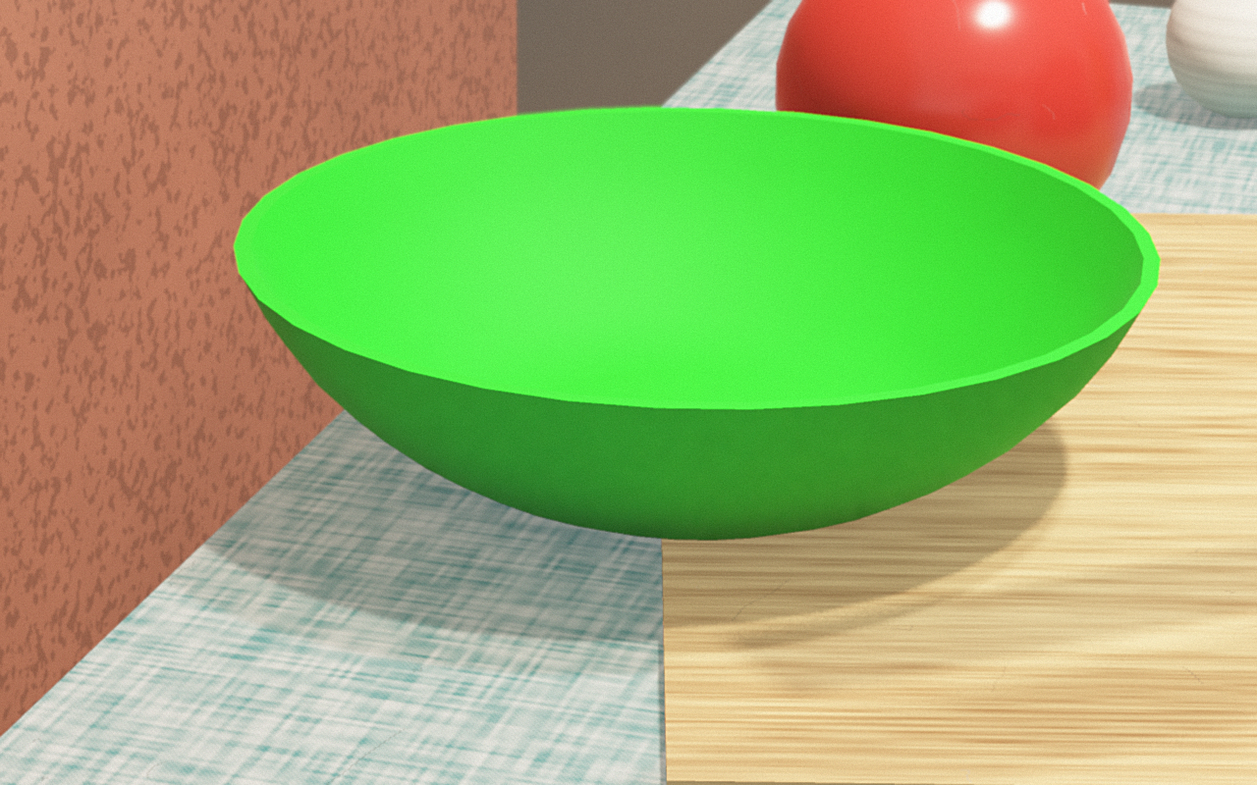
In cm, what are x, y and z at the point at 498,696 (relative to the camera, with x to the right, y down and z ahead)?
(-2.1, 4.9, 54.5)

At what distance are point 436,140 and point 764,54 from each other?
0.793 ft

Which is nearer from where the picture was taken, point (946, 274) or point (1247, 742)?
point (1247, 742)

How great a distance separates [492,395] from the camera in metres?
0.547

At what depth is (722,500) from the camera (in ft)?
1.840

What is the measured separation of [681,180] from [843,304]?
4.4 cm

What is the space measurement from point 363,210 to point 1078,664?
0.182 meters

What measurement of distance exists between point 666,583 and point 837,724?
5.9cm

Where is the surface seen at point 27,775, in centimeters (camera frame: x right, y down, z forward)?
(-9.2, 5.9, 51.8)

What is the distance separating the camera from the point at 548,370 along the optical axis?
26.02 inches

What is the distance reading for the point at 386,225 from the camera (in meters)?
0.662

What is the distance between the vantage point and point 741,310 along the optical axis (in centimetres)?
67.8

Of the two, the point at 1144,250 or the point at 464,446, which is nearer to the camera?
the point at 464,446

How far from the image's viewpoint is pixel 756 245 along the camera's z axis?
2.247 feet

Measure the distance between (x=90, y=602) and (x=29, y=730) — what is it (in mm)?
245

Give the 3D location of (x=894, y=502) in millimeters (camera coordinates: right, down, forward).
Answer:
(46, 19, 582)

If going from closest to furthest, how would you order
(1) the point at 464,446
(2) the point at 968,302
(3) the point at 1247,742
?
(3) the point at 1247,742 < (1) the point at 464,446 < (2) the point at 968,302

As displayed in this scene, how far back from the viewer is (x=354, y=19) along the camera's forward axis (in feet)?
2.924

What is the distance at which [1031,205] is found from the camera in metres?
0.657

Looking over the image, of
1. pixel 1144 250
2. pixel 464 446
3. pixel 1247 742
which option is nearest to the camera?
pixel 1247 742

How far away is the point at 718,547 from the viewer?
1.950 ft

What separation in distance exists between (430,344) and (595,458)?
10.7 cm
